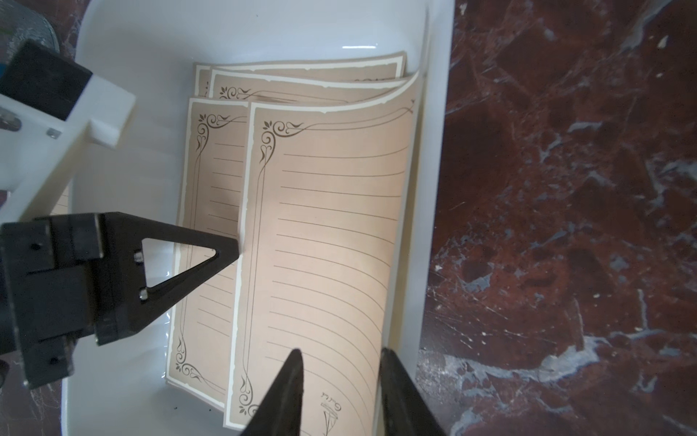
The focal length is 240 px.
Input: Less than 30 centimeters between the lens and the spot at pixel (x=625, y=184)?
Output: Yes
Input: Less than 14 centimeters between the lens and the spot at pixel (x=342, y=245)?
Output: No
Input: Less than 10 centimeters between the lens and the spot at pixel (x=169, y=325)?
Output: No
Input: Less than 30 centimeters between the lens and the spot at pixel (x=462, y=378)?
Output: Yes
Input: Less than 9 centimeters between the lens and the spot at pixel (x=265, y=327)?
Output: No
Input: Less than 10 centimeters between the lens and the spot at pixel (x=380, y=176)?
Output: No
